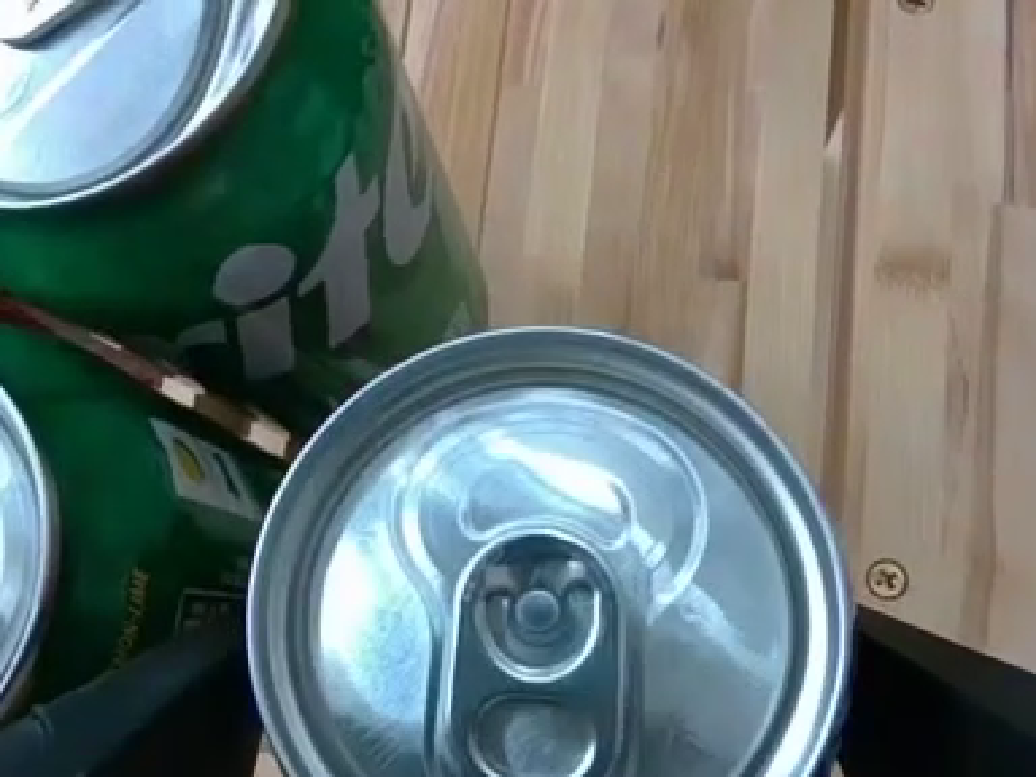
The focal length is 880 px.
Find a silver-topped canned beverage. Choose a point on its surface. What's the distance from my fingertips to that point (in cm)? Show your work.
Where the fingertips would meet: at (551, 647), depth ~ 11.0 cm
Silver-topped canned beverage: at (551, 597), depth ~ 8.1 cm
Ahead = object depth - fingertip depth = 8.1 - 11.0 = -2.9 cm
Right of the fingertips ~ -0.3 cm
Down from the fingertips ~ -0.9 cm
Straight-line distance = sqrt(ahead**2 + right**2 + down**2) = sqrt((-2.9)**2 + (-0.3)**2 + (-0.9)**2) = 3.1 cm
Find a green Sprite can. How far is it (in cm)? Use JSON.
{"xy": [168, 149], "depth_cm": 9.1}
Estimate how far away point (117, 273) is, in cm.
10.1
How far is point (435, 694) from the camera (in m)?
0.081
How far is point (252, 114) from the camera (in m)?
0.094
